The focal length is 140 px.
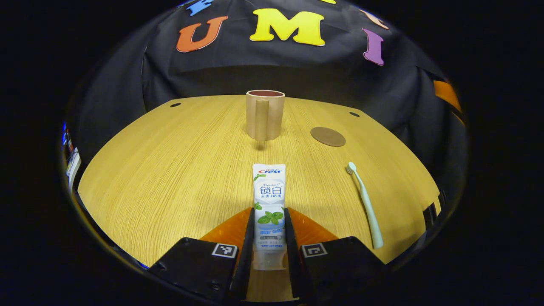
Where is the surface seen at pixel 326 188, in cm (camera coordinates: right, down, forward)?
(8.6, 5.4, 19.0)

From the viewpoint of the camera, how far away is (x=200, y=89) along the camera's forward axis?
0.54 meters

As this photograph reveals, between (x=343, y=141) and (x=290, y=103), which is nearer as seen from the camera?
(x=343, y=141)

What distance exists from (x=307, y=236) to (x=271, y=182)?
0.07m

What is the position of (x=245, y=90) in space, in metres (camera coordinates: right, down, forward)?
(-0.119, -0.360, 0.565)

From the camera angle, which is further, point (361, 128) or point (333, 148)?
point (361, 128)

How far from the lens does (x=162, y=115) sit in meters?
0.39

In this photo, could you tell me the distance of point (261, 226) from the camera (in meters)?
0.11

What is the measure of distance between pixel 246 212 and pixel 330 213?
0.11 metres

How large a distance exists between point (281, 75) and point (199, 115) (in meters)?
0.41

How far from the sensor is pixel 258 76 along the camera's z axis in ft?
1.69

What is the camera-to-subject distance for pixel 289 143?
27.9 centimetres

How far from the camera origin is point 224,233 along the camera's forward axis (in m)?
0.09

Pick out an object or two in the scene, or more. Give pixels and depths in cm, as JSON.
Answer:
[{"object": "white toothpaste tube", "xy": [269, 199], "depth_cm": 13.4}, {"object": "round brown coaster", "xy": [327, 136], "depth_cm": 32.0}, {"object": "desktop", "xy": [170, 170], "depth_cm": 19.1}, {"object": "pale green toothbrush", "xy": [370, 213], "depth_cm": 14.1}, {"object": "tan cup", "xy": [265, 114], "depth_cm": 20.5}]

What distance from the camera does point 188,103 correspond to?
1.614ft

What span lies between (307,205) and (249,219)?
0.09 meters

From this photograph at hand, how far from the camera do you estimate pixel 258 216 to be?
0.12m

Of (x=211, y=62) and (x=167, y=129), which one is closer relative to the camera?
(x=167, y=129)
